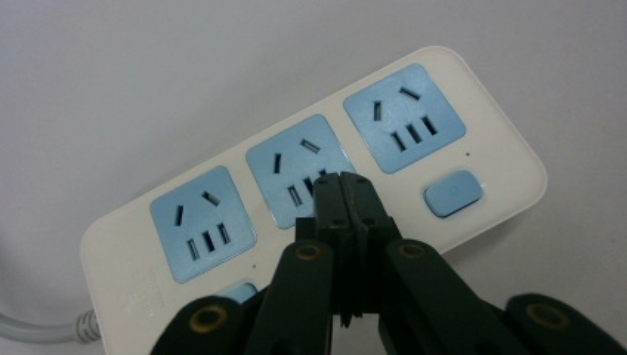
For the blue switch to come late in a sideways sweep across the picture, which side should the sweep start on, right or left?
left
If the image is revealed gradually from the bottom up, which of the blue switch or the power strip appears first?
the blue switch
